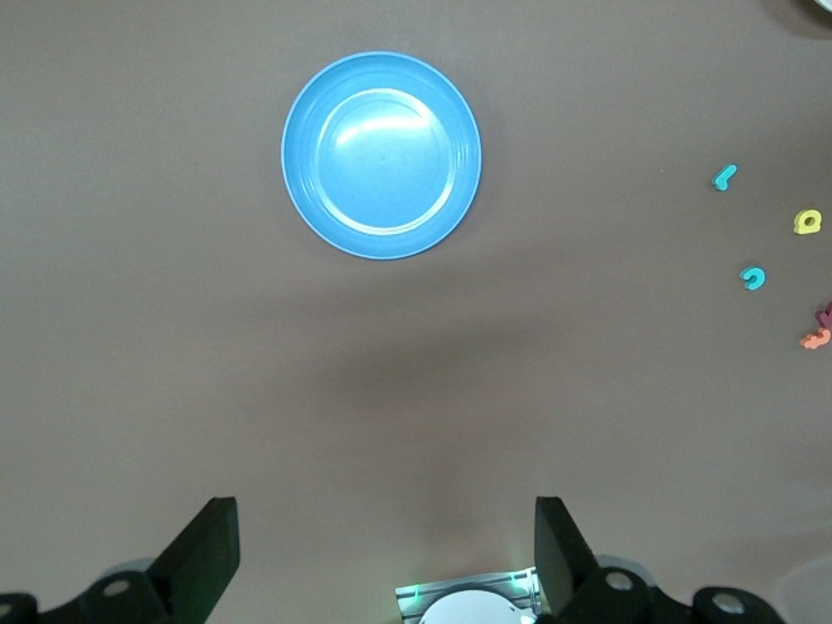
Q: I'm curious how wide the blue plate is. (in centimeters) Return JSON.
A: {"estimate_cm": 19.6}
